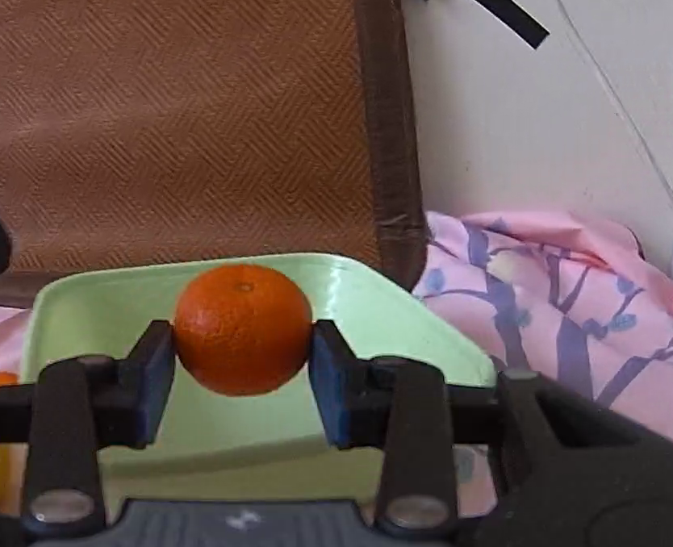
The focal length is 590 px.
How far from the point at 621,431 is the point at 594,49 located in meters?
0.437

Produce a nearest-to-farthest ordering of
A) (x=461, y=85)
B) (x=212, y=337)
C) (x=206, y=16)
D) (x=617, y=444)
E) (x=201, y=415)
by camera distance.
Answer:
(x=617, y=444), (x=212, y=337), (x=201, y=415), (x=206, y=16), (x=461, y=85)

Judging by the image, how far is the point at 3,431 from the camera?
0.081 m

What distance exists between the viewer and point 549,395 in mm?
89

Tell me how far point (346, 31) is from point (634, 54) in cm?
24.4

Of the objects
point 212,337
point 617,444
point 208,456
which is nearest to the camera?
point 617,444

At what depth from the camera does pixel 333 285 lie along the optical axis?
335 millimetres

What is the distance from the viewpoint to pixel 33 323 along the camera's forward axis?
0.241 meters

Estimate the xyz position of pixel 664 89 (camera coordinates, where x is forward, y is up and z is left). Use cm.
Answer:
(44.0, 14.2, -28.4)

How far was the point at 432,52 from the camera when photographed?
429 mm

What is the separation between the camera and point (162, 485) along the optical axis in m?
0.171

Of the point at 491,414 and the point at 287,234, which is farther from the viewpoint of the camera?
the point at 287,234

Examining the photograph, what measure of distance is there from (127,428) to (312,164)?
0.358m

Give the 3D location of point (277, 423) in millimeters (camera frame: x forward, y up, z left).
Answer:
(273, -70, 26)

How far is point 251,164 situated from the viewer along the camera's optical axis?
1.425ft

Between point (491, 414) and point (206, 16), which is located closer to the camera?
point (491, 414)

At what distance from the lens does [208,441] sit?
26.2 centimetres

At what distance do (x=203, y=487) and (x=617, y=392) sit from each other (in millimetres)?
215

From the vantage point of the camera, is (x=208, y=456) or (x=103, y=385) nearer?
(x=103, y=385)

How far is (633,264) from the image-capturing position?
0.419 meters

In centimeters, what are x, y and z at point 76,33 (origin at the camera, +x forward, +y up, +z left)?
(40.7, 18.3, 19.8)

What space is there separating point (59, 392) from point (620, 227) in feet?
1.539

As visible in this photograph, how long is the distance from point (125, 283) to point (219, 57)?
0.636 feet
